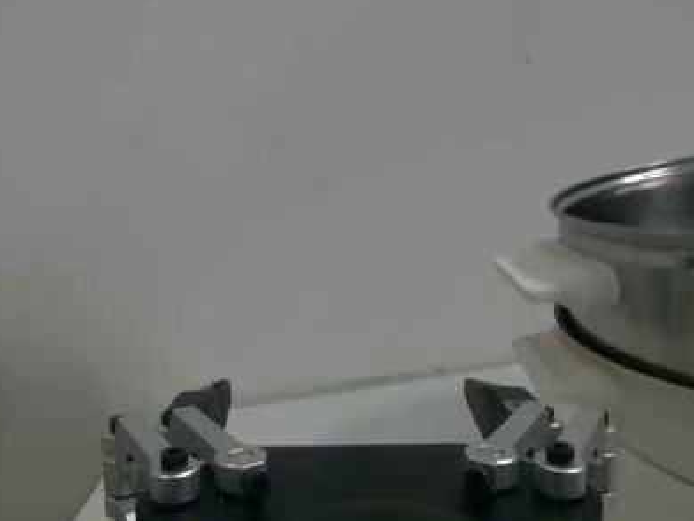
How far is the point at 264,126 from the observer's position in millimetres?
612

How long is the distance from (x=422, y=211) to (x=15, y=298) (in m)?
0.471

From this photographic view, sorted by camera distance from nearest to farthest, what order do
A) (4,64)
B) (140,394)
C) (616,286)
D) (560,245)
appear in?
1. (616,286)
2. (560,245)
3. (4,64)
4. (140,394)

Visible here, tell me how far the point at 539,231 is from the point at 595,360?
1.126ft

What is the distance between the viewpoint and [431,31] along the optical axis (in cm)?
59.4

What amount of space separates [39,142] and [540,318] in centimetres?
58.5

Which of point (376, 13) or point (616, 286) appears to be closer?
point (616, 286)

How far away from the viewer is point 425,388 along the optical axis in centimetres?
65.0

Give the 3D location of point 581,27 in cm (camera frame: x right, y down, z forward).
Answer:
(23.8, -23.7, 59.7)

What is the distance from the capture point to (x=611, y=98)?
614mm

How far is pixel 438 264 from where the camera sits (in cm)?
65.2

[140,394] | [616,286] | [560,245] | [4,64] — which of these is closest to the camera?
[616,286]

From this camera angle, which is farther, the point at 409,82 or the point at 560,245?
the point at 409,82

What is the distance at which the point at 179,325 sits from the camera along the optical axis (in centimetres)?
65.9

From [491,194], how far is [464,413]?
9.14 inches

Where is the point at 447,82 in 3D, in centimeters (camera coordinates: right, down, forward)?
(10.3, -18.5, 60.7)

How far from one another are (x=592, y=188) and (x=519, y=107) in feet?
0.717

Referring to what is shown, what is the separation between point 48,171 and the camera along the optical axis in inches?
24.21

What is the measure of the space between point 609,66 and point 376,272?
12.69 inches

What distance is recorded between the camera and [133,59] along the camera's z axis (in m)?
0.592

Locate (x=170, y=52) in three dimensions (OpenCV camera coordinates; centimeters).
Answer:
(-18.4, -21.6, 59.2)

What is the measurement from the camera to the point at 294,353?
0.671 meters

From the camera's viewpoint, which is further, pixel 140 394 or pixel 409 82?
pixel 140 394
